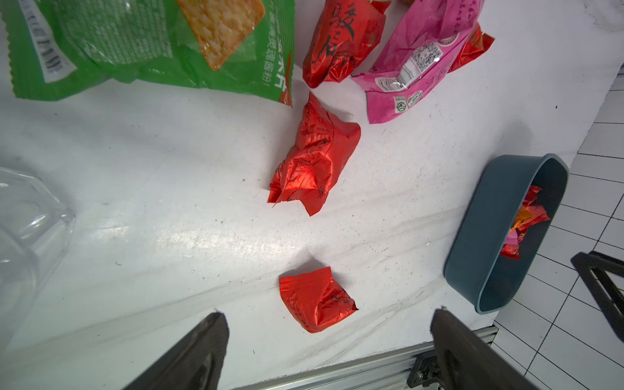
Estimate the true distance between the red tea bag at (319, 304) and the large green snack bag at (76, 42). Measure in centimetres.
around 23 cm
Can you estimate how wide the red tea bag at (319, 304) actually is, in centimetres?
around 6 cm
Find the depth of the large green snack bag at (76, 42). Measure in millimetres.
around 95 mm
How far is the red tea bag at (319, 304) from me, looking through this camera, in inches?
around 9 in
